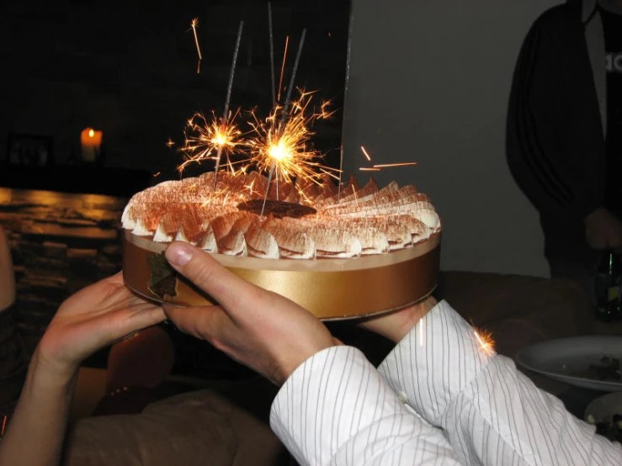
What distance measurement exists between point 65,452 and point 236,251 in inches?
22.2

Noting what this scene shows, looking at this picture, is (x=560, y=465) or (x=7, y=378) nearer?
(x=560, y=465)

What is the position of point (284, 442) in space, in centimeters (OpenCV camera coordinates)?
(-3, 21, 80)

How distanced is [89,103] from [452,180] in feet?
5.48

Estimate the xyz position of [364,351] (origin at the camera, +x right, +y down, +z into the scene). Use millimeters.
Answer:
(143, 319, 2121)

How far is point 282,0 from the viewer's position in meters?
3.21

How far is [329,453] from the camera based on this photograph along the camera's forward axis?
74cm

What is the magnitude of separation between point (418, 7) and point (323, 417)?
9.90 feet

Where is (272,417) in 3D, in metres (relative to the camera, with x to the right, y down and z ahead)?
(-0.04, 0.18, 0.79)

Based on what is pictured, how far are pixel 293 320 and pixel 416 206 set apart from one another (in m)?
0.32

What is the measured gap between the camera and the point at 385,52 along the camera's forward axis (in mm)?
3531

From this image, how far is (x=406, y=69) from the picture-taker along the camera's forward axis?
354 centimetres

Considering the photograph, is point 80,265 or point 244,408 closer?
point 244,408

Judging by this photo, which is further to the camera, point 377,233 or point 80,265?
point 80,265

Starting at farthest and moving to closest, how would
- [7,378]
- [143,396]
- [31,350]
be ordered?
[31,350]
[143,396]
[7,378]

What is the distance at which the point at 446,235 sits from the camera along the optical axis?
11.9 ft

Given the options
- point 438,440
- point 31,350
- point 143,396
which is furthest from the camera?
point 31,350

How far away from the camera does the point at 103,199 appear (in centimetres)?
339

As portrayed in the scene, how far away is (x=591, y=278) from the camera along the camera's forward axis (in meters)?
2.20

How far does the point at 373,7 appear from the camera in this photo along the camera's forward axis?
11.5ft

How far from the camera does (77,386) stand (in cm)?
312

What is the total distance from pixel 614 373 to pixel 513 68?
2.27 m

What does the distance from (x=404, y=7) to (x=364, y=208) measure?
2667mm
